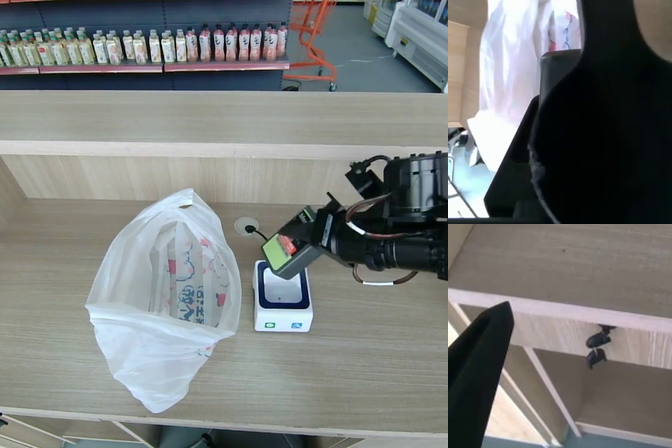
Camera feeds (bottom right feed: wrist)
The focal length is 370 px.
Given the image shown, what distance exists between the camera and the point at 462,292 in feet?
1.253

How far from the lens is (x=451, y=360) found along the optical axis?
103 mm

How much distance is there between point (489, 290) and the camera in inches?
14.70

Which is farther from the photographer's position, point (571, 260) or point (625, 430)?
point (625, 430)

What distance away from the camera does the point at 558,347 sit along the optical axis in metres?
0.466

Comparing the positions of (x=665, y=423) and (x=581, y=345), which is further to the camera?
(x=665, y=423)

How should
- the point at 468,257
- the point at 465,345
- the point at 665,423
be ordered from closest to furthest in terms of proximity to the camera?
the point at 465,345 → the point at 468,257 → the point at 665,423

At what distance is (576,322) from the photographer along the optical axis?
1.288 ft

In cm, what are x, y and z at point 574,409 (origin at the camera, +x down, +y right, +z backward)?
(16.2, 3.4, -82.8)

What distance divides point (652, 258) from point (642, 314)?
6.9 cm

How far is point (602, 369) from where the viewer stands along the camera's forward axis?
0.921 metres

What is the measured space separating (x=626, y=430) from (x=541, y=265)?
569 mm

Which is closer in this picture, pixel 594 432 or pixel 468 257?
pixel 468 257

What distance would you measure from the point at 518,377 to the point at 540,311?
0.263 m

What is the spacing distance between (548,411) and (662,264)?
1.657 ft

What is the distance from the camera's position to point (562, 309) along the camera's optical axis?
35.5 centimetres

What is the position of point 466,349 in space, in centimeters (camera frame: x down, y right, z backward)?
(0.4, -2.5, -10.7)

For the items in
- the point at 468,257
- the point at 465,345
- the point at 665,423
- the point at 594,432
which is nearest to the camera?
the point at 465,345

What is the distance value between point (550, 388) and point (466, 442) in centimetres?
57.4

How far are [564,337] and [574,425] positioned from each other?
1.579 feet

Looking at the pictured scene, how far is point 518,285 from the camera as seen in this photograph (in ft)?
1.214

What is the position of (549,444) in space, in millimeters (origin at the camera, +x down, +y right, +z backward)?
(255, -22, -890)

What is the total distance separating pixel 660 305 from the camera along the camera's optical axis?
33.1 centimetres
